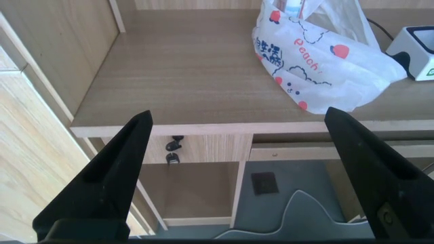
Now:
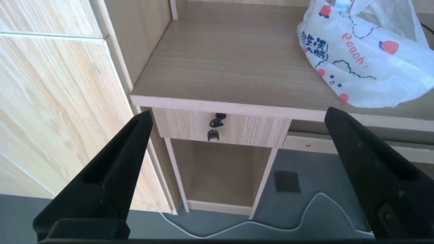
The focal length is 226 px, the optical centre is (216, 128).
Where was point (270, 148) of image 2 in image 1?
[238, 162]
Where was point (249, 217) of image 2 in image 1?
[230, 225]
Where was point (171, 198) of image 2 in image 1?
[145, 220]
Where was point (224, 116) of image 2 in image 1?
[182, 137]
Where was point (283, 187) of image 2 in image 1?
[261, 189]
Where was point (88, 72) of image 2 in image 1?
[12, 108]
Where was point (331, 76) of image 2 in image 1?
[289, 84]
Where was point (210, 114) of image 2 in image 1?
[166, 137]
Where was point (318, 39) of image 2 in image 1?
[272, 45]
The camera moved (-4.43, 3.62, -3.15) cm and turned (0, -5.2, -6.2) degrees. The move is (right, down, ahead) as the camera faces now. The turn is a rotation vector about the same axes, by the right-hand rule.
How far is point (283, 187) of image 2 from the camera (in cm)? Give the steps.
Same point in image 1: (261, 189)
Lens distortion: small
With the camera's turn undone = (261, 189) rotated by (0, 5.2, 6.2) degrees = (276, 196)
Shift in y = 196 - 187 = 9 px, too small to triangulate
Estimated depth ≈ 107.5 cm
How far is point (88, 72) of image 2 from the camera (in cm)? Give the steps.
Same point in image 1: (12, 108)
Lens distortion: small
With the camera's turn undone = (12, 108) rotated by (0, 5.2, 6.2) degrees = (49, 90)
Shift in x = 49 - 88 = -39 px
Pixels from centre = 49 - 216 = -167 px
Depth = (focal length * move right - pixels from centre * move ahead) / shift = (226 * (-4.43) - (-167) * (-3.15)) / (-39) = (-1001.18 - 526.05) / (-39) = -1527.23 / (-39) = 39.2 cm
